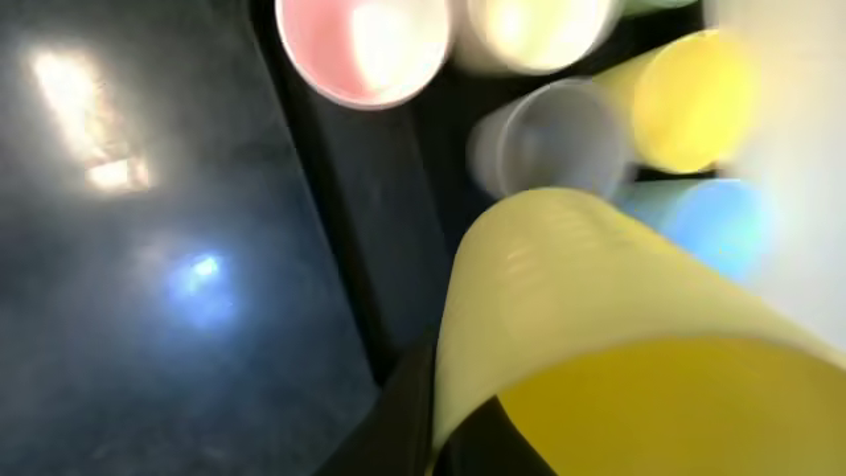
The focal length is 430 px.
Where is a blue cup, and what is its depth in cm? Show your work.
Position in the image: (707, 225)
Endpoints: (660, 181), (765, 248)
Span in the image = sqrt((765 - 660)**2 + (248 - 181)**2) = 125 px
True span ~ 8.4 cm
Depth = focal length * true span / span in the image = 430 * 8.4 / 125 = 28.9 cm
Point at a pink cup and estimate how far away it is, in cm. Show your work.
Position in the image: (364, 46)
Endpoints: (287, 54), (447, 54)
Span in the image = 447 - 287 = 160 px
True span ~ 7.3 cm
Depth = focal length * true span / span in the image = 430 * 7.3 / 160 = 19.6 cm
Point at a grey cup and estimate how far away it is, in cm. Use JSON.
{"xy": [549, 138], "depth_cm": 25.7}
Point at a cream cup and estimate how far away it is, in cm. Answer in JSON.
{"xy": [529, 28], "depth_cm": 21.9}
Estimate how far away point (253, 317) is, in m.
0.29
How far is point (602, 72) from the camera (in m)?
0.29
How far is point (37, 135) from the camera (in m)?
0.24
